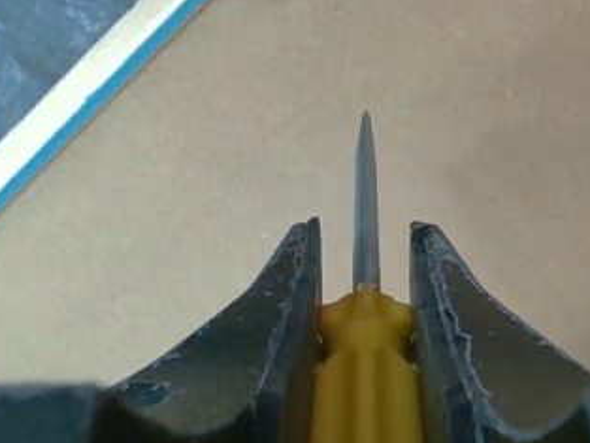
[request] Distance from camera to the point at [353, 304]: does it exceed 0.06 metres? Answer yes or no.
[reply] yes
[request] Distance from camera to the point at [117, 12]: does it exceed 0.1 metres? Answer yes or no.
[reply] yes
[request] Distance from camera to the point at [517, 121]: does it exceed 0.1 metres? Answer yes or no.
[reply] yes
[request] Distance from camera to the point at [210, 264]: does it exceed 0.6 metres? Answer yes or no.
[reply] no
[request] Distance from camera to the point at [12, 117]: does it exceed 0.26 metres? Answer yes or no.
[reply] yes
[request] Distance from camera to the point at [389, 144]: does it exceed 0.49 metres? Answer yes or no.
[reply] no
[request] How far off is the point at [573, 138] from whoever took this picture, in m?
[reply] 0.254 metres
